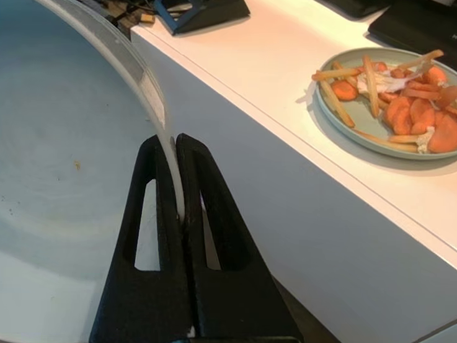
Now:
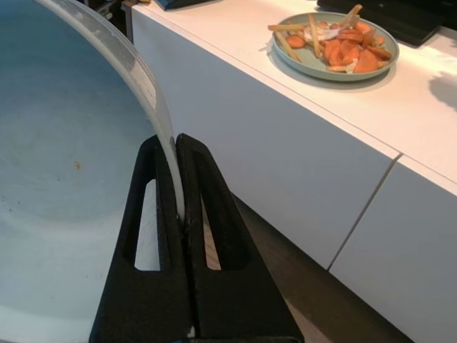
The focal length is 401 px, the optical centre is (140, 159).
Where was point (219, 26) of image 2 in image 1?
[241, 60]
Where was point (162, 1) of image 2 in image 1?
[169, 22]
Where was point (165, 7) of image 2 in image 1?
[173, 31]
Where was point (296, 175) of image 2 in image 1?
[337, 266]
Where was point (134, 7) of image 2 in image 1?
[133, 29]
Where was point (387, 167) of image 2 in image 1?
out of view
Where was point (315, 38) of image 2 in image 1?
[373, 89]
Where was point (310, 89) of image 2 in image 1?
[363, 165]
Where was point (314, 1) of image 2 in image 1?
[363, 25]
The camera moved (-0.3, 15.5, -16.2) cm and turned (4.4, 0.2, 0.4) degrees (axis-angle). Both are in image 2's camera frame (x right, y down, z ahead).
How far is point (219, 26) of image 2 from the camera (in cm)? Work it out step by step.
Same point in image 1: (241, 60)
Lens distortion: small
Corrected for the turn = (241, 60) rotated by (-4.4, -0.2, -0.4) degrees = (237, 92)
Shift in y = 92 - 26 = 66 px
Pixels from centre = 92 - 159 = -67 px
Depth = (focal length * move down - pixels from centre * move ahead) / shift = (401 * 15.5 - (-67) * (-16.2)) / 66 = (6215.5 - 1085.4) / 66 = 5130.1 / 66 = 77.7 cm
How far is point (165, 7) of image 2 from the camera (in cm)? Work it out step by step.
Same point in image 1: (173, 31)
Lens distortion: small
Corrected for the turn = (173, 31) rotated by (-4.4, -0.2, -0.4) degrees = (170, 64)
Shift in y = 64 - 7 = 57 px
Pixels from centre = 64 - 159 = -95 px
Depth = (focal length * move down - pixels from centre * move ahead) / shift = (401 * 15.5 - (-95) * (-16.2)) / 57 = (6215.5 - 1539) / 57 = 4676.5 / 57 = 82.0 cm
